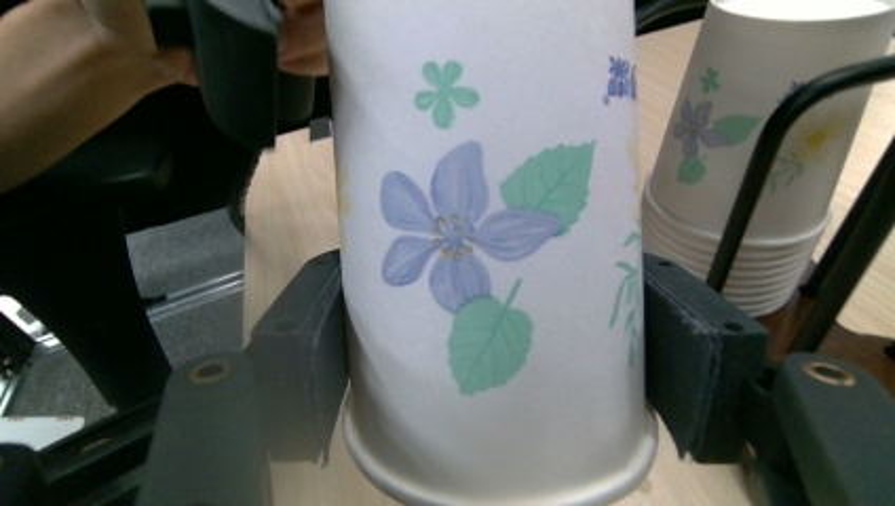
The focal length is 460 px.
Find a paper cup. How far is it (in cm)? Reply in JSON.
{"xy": [499, 416], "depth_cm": 6.0}
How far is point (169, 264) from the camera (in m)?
1.33
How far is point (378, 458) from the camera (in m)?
0.07
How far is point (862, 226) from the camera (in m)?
0.12
